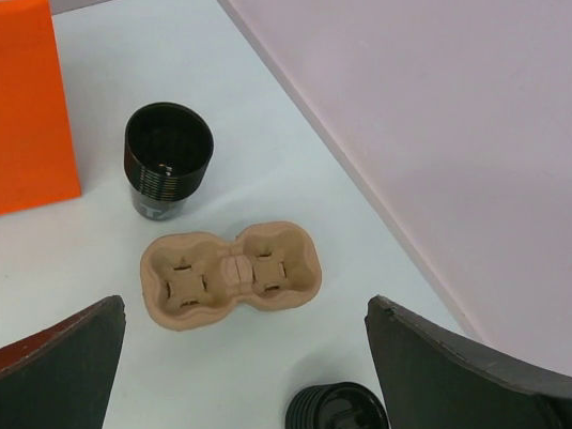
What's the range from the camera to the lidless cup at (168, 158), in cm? 50.3
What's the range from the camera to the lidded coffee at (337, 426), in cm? 45.3
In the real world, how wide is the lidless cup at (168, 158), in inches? 3.5
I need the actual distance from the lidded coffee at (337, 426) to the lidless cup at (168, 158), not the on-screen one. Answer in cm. 36.2
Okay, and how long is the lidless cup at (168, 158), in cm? 13.6
